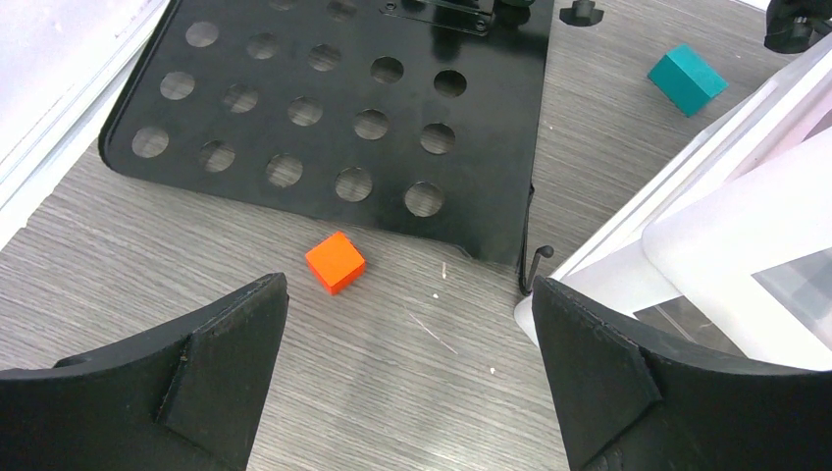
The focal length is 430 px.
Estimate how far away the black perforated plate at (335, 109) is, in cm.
28.4
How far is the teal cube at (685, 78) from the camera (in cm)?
32.9
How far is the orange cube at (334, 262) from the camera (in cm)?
23.6
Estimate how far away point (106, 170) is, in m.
0.264
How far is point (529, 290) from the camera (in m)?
0.270
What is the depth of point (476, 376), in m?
0.248
